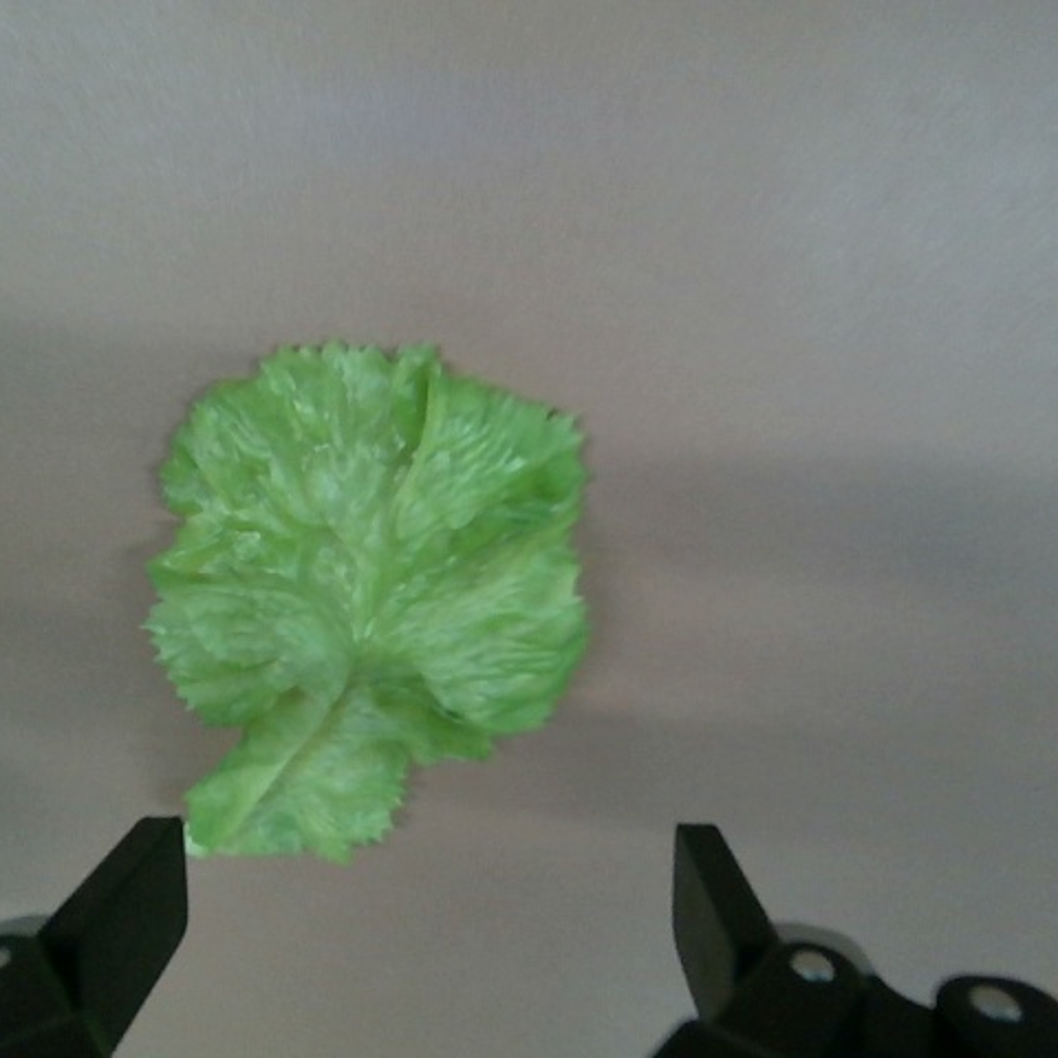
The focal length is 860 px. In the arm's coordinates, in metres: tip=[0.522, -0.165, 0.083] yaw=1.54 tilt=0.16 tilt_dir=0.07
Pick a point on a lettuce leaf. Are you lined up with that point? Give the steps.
Lettuce leaf: pixel (371, 607)
Spot straight below the gripper: (445, 683)
Error right in the image ~ -0.019 m
Error up in the image ~ 0.021 m
Image right, in the arm's axes = (cos(yaw), sin(yaw)) = (cos(1.54), sin(1.54)) = (0.031, 1.000)
Image up, in the arm's axes = (-sin(yaw), cos(yaw)) = (-1.000, 0.031)
Move = error right * image right + error up * image up = -0.019 * (0.031, 1.000) + 0.021 * (-1.000, 0.031) = (-0.022, -0.018) m
Goal = tip + move = (0.522, -0.165) + (-0.022, -0.018) = (0.500, -0.183) m
Length of the move = sqrt((-0.022)**2 + (-0.018)**2) = 0.028 m
Lined up (within 0.02 m)? 0.028 >= 0.02, so no
